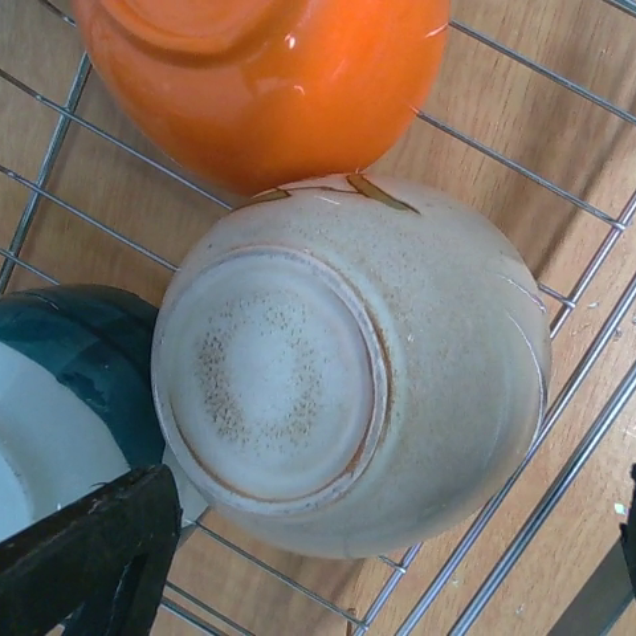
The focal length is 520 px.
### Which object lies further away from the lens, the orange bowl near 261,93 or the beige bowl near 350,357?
the orange bowl

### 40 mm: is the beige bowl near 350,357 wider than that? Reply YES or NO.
YES

